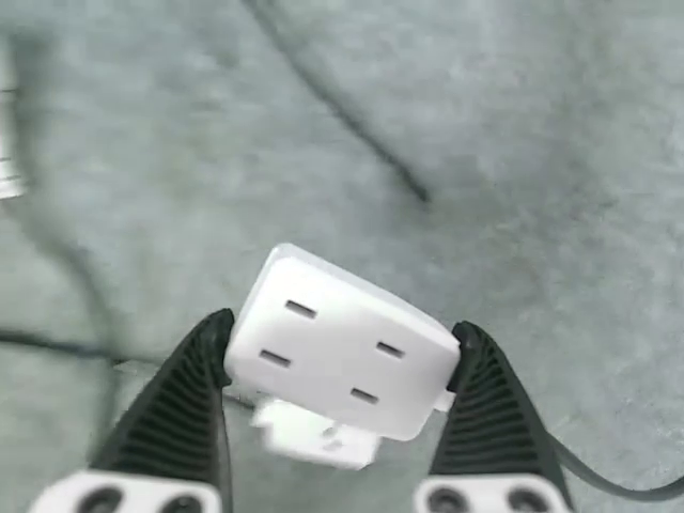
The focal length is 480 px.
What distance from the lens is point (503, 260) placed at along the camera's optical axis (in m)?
0.244

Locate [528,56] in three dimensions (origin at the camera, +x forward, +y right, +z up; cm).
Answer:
(22.9, 8.3, 9.5)

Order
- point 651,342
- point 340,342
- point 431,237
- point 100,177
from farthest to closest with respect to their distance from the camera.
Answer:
point 651,342, point 431,237, point 100,177, point 340,342

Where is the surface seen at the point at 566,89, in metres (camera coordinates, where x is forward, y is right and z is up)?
(0.236, 0.104, 0.082)

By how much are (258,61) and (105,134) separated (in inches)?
2.74

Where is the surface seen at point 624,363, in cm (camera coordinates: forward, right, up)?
(26.9, 15.2, -5.9)

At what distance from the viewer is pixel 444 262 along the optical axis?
238 mm

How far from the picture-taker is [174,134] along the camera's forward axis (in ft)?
0.666

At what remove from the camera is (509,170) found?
237 millimetres

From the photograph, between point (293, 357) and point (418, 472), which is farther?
point (418, 472)

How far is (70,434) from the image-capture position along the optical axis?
0.712ft

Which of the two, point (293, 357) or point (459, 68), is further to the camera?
point (459, 68)

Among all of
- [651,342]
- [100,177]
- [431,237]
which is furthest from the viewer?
[651,342]

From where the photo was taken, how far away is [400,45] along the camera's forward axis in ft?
0.710

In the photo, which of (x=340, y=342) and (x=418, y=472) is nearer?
(x=340, y=342)

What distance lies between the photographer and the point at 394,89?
219mm

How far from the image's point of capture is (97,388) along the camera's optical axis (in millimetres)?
215

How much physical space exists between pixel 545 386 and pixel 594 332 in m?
0.039

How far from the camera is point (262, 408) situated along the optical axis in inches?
8.44

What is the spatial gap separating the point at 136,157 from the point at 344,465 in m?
0.177

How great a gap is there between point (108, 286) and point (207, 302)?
0.041 metres

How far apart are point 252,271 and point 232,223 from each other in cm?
2.4

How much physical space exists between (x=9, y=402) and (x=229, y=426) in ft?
0.311
